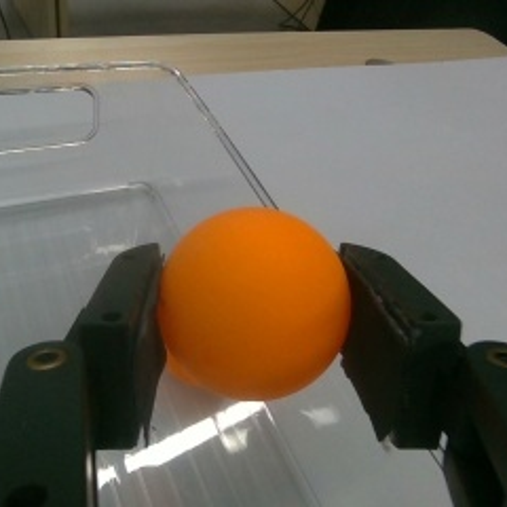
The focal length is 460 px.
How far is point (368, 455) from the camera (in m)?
0.197
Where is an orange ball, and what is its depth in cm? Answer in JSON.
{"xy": [252, 296], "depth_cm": 7.3}
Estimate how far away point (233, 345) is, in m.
0.078
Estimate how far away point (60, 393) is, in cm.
6.2
